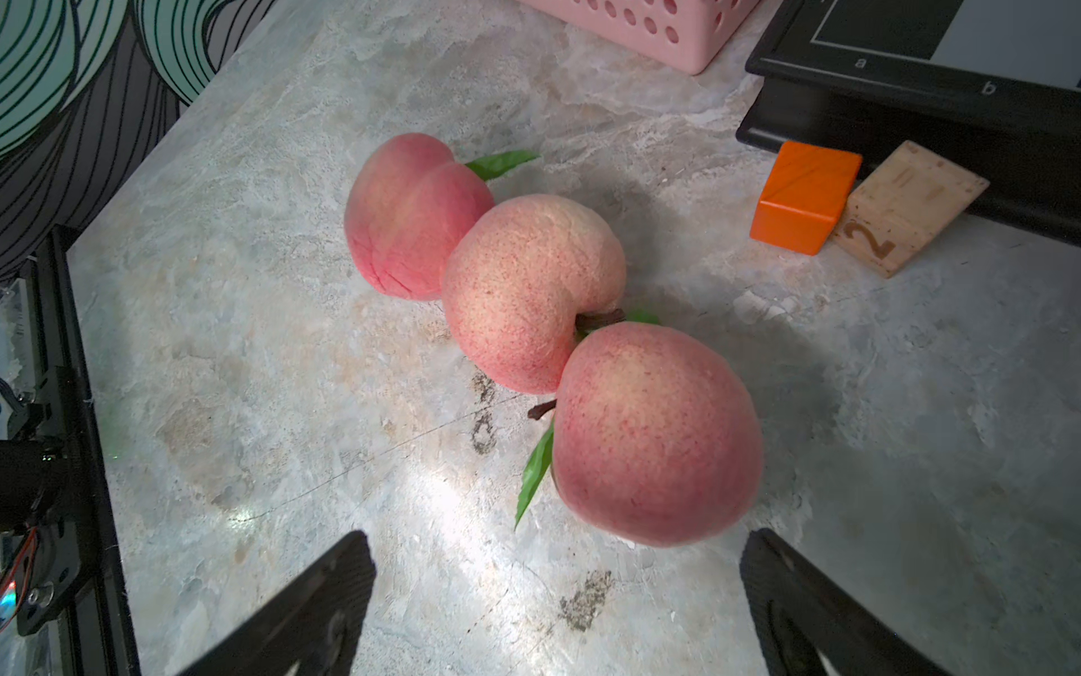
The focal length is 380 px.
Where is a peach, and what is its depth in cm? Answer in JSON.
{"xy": [538, 266], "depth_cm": 13.6}
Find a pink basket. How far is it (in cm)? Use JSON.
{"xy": [677, 31], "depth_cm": 19.2}
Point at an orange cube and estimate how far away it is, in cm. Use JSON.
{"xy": [812, 177], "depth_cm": 15.2}
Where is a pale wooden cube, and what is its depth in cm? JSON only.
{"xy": [918, 191], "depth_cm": 13.8}
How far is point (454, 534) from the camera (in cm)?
19.1
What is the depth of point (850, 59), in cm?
14.8
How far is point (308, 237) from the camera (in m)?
0.290
